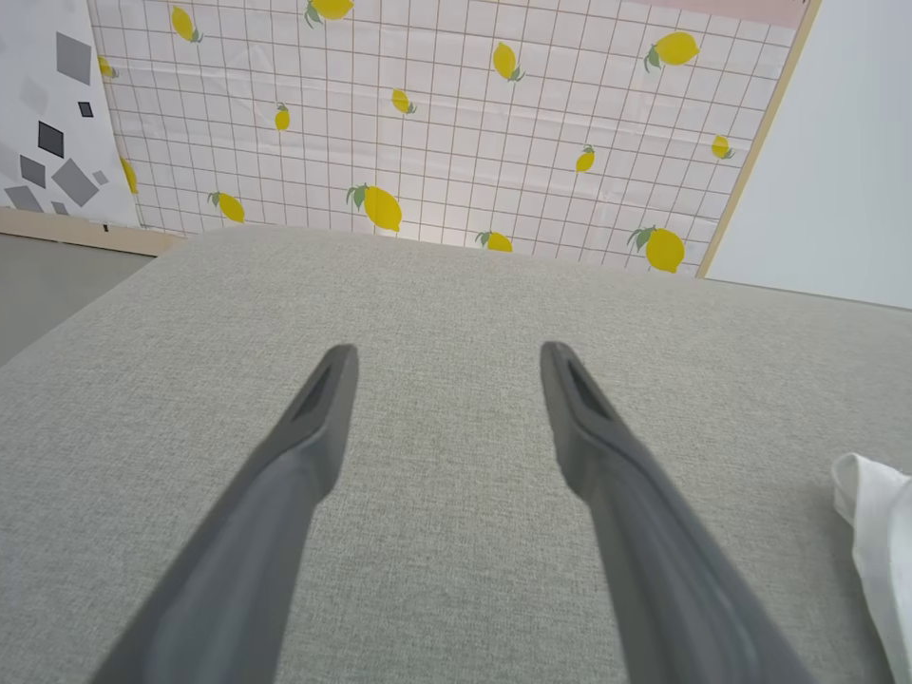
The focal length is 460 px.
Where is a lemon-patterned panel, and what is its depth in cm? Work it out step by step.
Position in the image: (440, 124)
Endpoints: (117, 137), (759, 137)
Span in the image = 759 - 117 = 642 px
True span ≈ 124.2 cm
Depth = focal length * true span / span in the image = 460 * 124.2 / 642 = 89.0 cm
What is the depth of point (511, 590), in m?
0.189
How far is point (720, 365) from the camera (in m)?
0.319
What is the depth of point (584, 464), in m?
0.088
